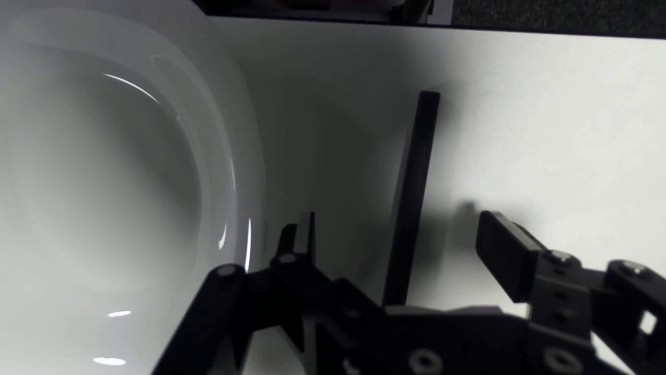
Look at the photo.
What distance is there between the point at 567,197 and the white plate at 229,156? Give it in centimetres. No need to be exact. 16 centimetres
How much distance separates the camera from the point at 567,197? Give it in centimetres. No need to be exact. 17 centimetres
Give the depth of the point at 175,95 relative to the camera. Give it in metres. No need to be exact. 0.18 metres
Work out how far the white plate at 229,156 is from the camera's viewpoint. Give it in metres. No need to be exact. 0.17 metres
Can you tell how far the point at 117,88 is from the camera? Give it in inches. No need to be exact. 7 inches
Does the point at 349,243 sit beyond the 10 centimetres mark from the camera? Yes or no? yes
